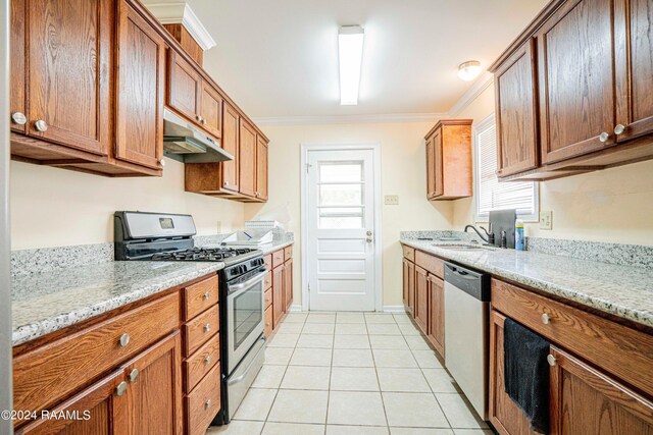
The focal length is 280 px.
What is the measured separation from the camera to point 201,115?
202 cm

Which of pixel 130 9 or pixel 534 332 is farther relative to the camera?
pixel 130 9

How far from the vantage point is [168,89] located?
5.40 ft

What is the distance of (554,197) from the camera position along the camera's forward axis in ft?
6.07

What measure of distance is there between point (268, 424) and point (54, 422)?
3.81ft

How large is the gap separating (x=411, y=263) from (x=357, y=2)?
2361 millimetres

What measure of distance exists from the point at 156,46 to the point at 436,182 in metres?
2.75

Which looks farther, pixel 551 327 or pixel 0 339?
pixel 551 327

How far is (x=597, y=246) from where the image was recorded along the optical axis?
1501mm

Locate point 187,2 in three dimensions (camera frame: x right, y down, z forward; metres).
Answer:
(-0.86, -1.32, 1.73)

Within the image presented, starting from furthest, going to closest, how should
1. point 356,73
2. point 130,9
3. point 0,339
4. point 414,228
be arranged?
1. point 414,228
2. point 356,73
3. point 130,9
4. point 0,339

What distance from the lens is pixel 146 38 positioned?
1.46 m

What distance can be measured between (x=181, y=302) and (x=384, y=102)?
2.89 metres

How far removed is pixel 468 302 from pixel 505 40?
1969 millimetres

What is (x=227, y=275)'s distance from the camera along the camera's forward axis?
156 cm

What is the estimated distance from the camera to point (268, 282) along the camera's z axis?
2564mm

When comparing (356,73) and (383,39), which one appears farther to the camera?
(356,73)

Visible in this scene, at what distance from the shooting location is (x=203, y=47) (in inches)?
83.7

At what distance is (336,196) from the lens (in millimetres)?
3629

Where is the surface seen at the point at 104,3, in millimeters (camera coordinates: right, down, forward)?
(-949, -916, 1203)

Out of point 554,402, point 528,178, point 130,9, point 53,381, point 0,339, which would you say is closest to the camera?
point 0,339

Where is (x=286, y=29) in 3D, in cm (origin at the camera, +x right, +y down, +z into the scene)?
(-28, -132, 197)

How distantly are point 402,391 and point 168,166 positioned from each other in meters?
2.34
